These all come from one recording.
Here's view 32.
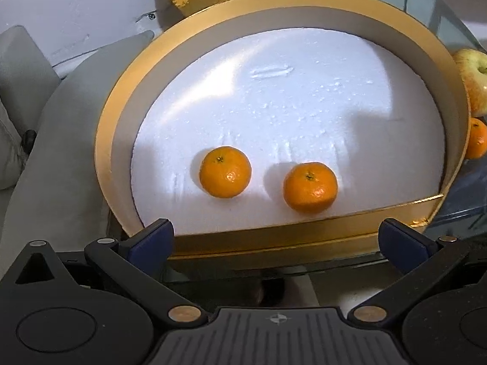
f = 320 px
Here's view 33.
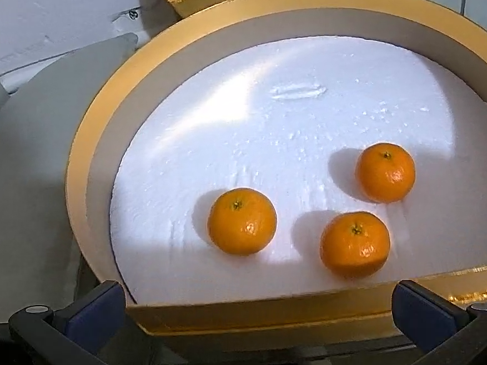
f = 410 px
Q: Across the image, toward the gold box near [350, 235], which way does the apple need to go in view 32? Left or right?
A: left
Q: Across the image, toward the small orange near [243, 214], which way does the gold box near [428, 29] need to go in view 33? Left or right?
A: left
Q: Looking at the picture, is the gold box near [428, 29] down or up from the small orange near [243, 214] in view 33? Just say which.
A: up
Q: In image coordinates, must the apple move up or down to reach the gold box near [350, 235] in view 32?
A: down
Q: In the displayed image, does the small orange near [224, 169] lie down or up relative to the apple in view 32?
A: down
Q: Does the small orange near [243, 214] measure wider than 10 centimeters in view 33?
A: no
